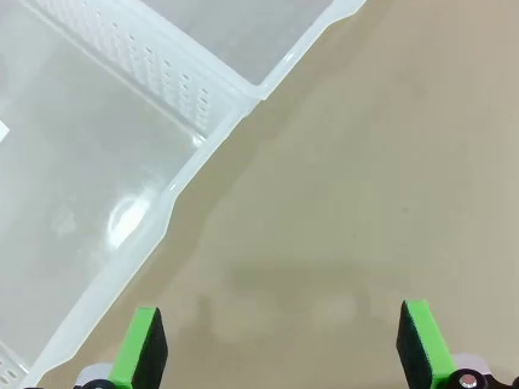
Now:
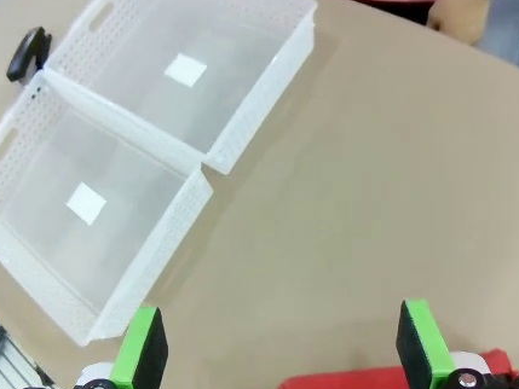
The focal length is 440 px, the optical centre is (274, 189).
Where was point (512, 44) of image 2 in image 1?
hidden
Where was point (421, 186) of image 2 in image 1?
[516, 192]
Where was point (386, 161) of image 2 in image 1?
[481, 147]
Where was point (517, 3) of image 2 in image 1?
out of view
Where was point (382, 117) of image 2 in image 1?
[479, 82]
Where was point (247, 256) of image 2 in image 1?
[272, 268]
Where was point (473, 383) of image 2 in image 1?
on the gripper
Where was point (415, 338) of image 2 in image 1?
on the gripper
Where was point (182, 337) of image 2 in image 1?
out of view
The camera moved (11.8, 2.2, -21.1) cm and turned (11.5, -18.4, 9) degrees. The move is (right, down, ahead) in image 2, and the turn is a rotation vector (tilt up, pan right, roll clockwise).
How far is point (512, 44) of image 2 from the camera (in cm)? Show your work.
Same point in image 1: hidden, so can't triangulate
Estimated depth ≈ 145.7 cm
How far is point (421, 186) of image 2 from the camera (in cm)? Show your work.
Same point in image 1: (516, 192)
Lens distortion: too large to triangulate
Estimated depth ≈ 43.2 cm
